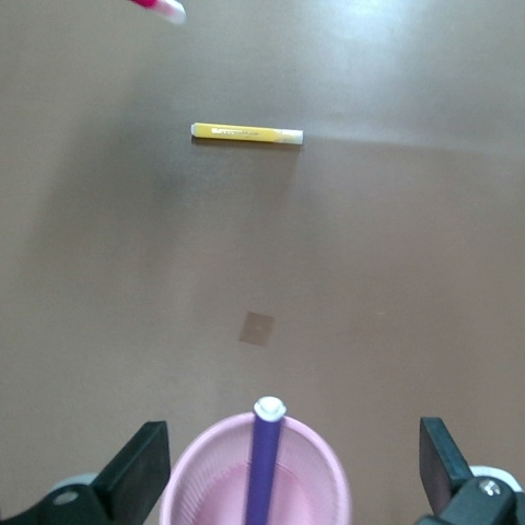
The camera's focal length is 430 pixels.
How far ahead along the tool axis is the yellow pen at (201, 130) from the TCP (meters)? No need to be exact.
0.37
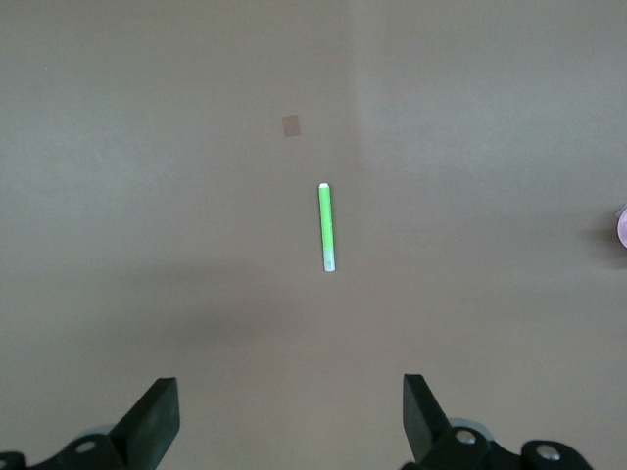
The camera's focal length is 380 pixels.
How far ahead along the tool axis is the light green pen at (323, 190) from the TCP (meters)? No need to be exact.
0.41
